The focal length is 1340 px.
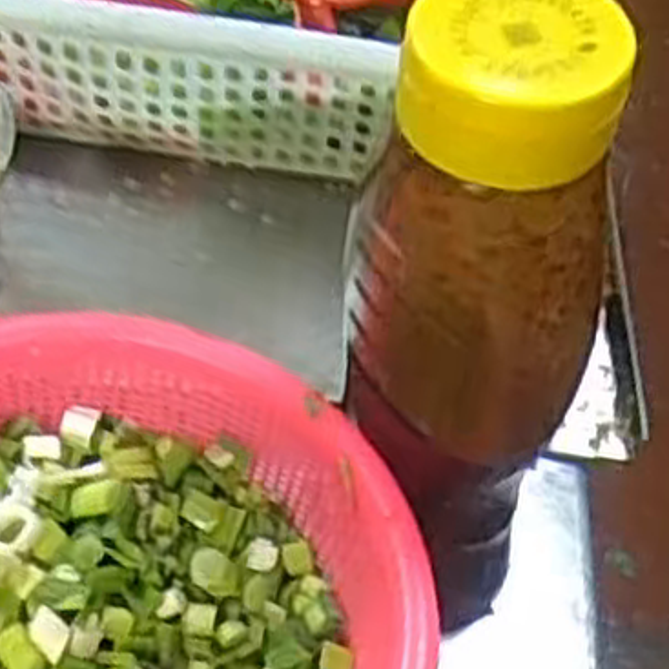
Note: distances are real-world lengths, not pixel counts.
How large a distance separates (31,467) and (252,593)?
0.085 m

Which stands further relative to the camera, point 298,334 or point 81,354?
point 298,334

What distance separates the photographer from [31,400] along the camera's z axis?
44.7cm

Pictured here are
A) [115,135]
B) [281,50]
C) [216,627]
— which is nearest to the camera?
[216,627]

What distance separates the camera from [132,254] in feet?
1.758

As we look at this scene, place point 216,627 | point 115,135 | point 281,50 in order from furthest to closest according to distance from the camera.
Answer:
point 115,135
point 281,50
point 216,627

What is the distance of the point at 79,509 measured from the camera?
1.424ft

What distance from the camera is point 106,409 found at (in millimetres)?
454

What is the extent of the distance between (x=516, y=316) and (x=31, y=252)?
215 mm

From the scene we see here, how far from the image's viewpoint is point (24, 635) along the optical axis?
411 mm

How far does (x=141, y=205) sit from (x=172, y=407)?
0.438ft

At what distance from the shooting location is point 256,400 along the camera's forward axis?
43.7cm

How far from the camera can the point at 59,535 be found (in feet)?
1.421

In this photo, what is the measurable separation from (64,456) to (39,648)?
0.219ft

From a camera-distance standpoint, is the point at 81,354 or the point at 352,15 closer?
the point at 81,354

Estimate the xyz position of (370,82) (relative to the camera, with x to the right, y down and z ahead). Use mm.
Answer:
(13, -94, 506)

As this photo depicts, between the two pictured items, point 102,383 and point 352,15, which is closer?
point 102,383

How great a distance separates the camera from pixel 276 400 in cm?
43.4

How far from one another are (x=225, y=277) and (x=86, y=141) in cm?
8.8

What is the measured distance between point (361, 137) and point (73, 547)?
210 millimetres

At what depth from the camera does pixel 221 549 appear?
1.424 feet

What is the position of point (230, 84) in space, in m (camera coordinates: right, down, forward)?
(-0.040, -0.096, 0.516)

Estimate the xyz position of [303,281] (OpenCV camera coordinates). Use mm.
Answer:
(-13, -21, 542)
